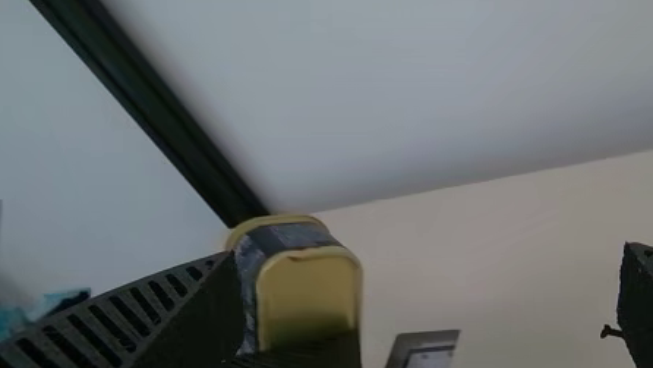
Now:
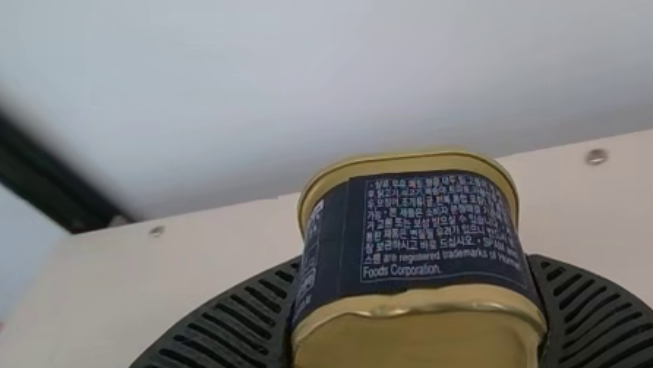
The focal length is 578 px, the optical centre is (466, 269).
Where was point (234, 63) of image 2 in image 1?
[401, 83]
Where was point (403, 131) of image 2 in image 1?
[530, 142]
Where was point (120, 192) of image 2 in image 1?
[273, 197]
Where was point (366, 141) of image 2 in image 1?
[498, 151]
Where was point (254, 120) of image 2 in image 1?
[405, 132]
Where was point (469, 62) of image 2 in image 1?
[594, 84]
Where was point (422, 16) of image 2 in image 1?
[562, 47]
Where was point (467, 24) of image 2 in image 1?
[597, 53]
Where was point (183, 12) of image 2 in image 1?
[371, 42]
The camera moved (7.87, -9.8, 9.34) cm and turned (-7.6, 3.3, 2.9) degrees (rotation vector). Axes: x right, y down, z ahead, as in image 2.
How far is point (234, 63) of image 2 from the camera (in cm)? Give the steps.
Same point in image 1: (401, 83)
Lens distortion: small
Without the rotation = (401, 83) rotated by (7.6, -3.3, -2.9) degrees = (351, -3)
Disparity in x = 351 − 234 = 117 px
Pixels from centre = 351 − 466 = -115 px
Depth = (focal length × move right − pixels from centre × move ahead) / disparity = (578 × 7.87 − (-115) × 9.34) / 117 = (4548.86 − (-1074.1)) / 117 = 5622.96 / 117 = 48.1 cm
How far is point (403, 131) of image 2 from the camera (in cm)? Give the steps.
Same point in image 1: (530, 142)
Lens distortion: small
Without the rotation = (530, 142) rotated by (7.6, -3.3, -2.9) degrees = (490, 57)
Disparity in x = 490 − 403 = 87 px
Pixels from centre = 490 − 466 = 24 px
Depth = (focal length × move right − pixels from centre × move ahead) / disparity = (578 × 7.87 − 24 × 9.34) / 87 = (4548.86 − 224.16) / 87 = 4324.7 / 87 = 49.7 cm
